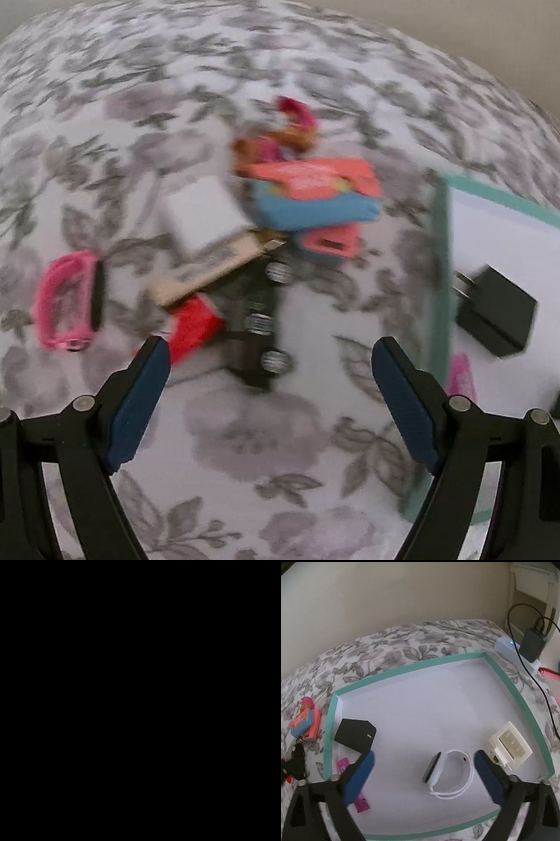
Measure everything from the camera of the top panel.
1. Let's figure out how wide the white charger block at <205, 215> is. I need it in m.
0.041m
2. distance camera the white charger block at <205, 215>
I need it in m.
0.171m
